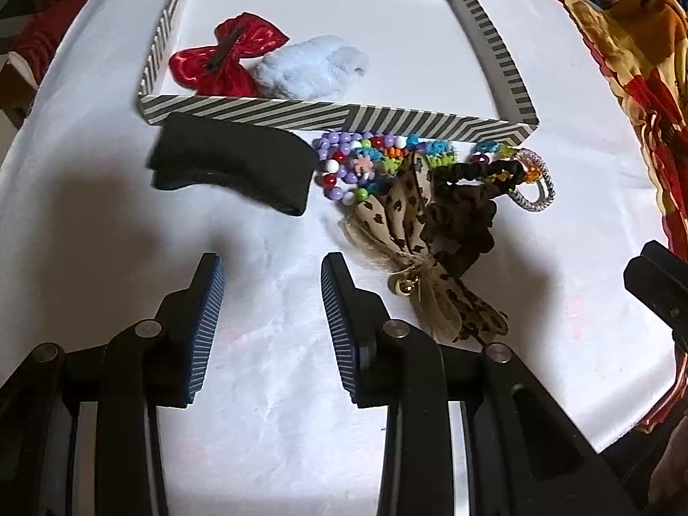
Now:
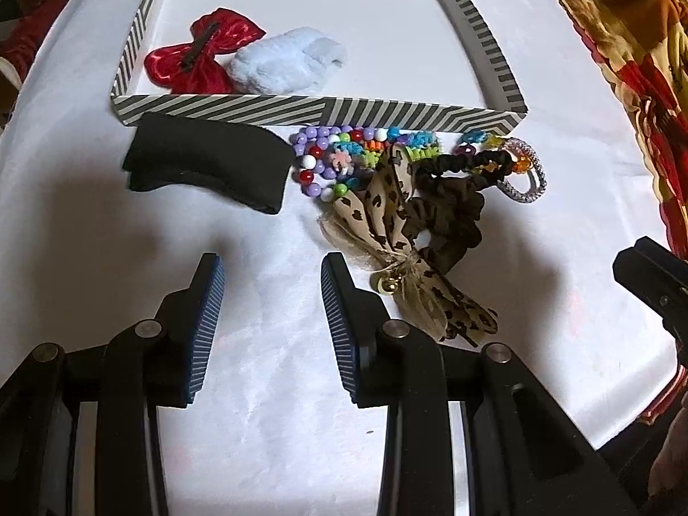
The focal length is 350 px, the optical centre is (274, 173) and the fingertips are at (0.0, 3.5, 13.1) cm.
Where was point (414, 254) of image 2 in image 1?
[431, 258]
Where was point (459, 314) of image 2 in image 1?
[472, 316]
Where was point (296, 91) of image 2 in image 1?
[320, 98]
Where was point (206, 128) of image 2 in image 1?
[232, 130]
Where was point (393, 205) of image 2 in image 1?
[413, 209]
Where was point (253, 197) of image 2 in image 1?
[278, 198]
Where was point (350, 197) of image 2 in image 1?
[372, 201]
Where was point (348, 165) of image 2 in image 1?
[370, 170]
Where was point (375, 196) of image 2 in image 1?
[396, 201]
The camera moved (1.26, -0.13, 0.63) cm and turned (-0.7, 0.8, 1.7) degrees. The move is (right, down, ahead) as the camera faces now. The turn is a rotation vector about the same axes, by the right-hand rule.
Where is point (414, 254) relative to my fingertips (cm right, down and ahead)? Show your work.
In image 1: (431, 258)
Lens distortion: too large to triangulate
Estimated depth ≈ 20.2 cm
Right of the camera ≈ 8.8 cm
Down from the camera ≈ 5.1 cm
From the fingertips = (right, down, depth) - fingertips = (8.8, 5.1, 20.2) - (0.0, 3.5, 13.1) = (8.8, 1.6, 7.1) cm
Would closing now pinch that exact spot? no
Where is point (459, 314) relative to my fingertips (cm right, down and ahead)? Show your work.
In image 1: (472, 316)
Lens distortion: too large to triangulate
Estimated depth ≈ 17.4 cm
Right of the camera ≈ 11.0 cm
Down from the camera ≈ 8.3 cm
From the fingertips = (right, down, depth) - fingertips = (11.0, 8.3, 17.4) - (0.0, 3.5, 13.1) = (11.0, 4.8, 4.3) cm
Would closing now pinch that exact spot? no
